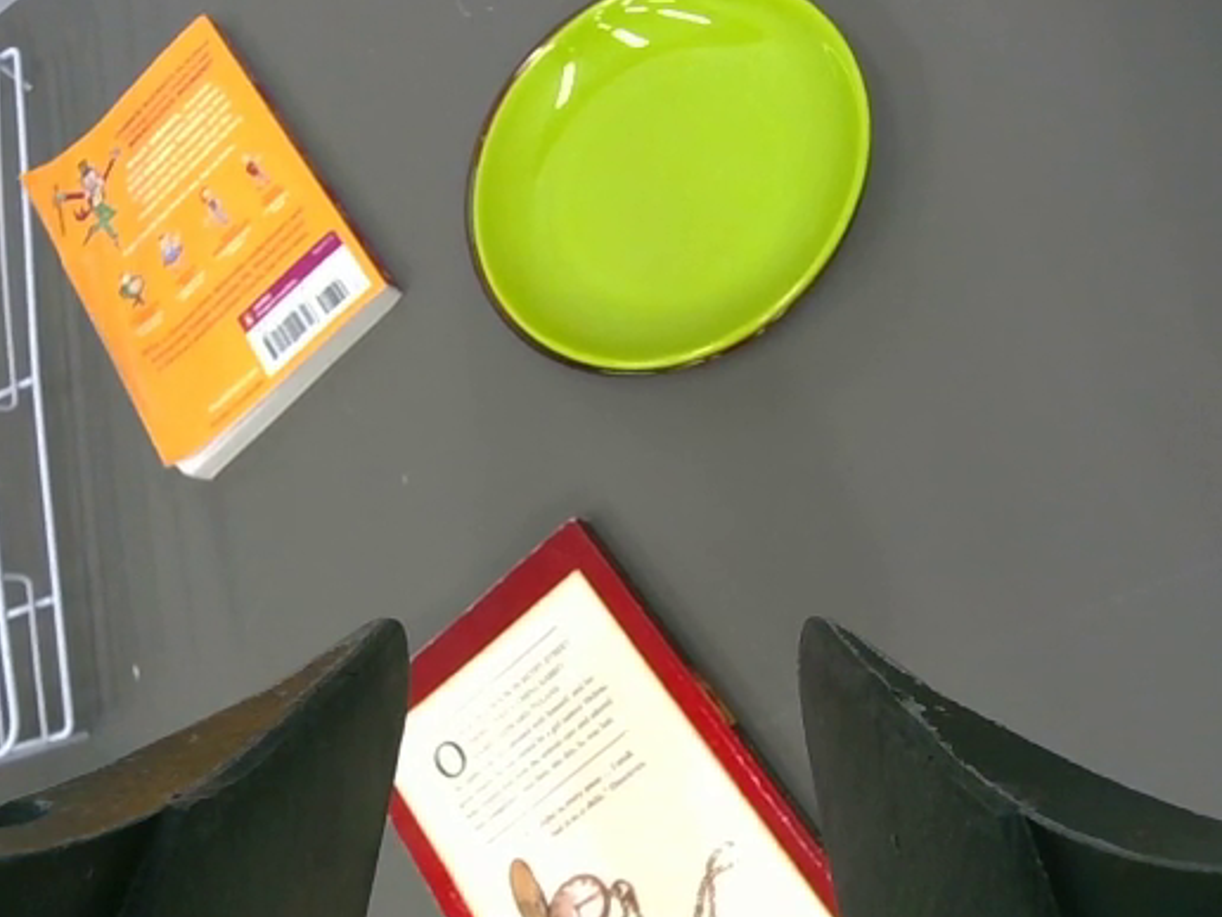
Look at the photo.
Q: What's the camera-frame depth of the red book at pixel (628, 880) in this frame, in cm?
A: 32.0 cm
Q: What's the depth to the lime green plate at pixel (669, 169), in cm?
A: 35.0 cm
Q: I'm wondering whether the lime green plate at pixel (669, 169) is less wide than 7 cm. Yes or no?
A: no
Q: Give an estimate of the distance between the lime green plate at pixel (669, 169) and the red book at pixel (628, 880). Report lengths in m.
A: 0.259 m
